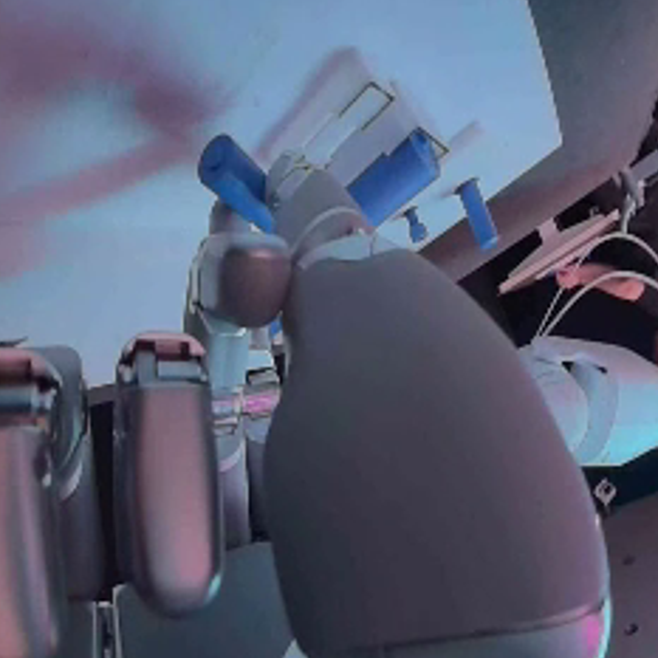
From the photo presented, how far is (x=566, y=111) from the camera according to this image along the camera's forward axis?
251 mm

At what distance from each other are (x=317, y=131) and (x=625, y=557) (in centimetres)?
322.0

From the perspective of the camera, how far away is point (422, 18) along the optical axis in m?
0.12

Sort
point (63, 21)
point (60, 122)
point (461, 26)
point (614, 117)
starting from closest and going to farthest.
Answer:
point (63, 21)
point (60, 122)
point (461, 26)
point (614, 117)

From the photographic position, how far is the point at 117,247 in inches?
6.18

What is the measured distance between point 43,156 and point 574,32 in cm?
25.8

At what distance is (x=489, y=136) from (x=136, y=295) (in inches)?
9.28

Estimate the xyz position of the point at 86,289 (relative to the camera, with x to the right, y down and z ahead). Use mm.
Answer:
(-124, -16, 170)

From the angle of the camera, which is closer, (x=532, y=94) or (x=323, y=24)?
(x=323, y=24)

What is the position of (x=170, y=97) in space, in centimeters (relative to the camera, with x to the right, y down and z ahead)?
(-5.0, -5.9, 10.6)

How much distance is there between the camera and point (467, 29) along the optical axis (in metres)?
0.14

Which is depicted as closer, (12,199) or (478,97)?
(12,199)

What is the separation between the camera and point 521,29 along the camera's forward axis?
147 millimetres

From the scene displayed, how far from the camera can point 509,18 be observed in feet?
0.45

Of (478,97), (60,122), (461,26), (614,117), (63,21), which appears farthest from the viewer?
(614,117)

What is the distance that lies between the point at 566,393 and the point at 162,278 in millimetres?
391

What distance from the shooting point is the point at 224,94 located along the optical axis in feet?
0.38

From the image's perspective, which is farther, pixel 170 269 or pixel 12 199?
pixel 170 269

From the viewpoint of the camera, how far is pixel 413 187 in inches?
6.60

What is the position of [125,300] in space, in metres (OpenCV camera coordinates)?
(-0.118, -0.013, 0.201)

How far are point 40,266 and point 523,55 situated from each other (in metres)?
0.25

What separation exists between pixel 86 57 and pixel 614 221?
64.59 inches

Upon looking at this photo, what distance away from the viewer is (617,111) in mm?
300
